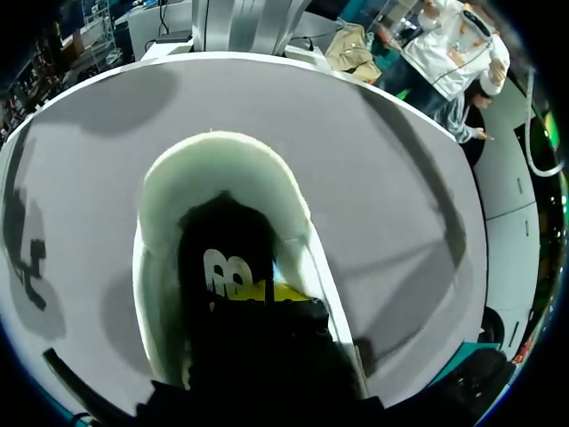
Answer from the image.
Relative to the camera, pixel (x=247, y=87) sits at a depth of 7.7 inches.
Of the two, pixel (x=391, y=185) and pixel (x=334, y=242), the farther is pixel (x=391, y=185).
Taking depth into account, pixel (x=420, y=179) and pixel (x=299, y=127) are 8.9 inches apart.
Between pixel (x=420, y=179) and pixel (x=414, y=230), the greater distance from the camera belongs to pixel (x=420, y=179).
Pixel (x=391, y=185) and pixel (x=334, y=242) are 4.9 inches apart.
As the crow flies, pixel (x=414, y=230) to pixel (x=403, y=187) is 2.5 inches.
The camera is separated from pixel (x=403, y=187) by 8.8 inches.
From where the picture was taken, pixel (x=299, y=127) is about 7.7 inches away.
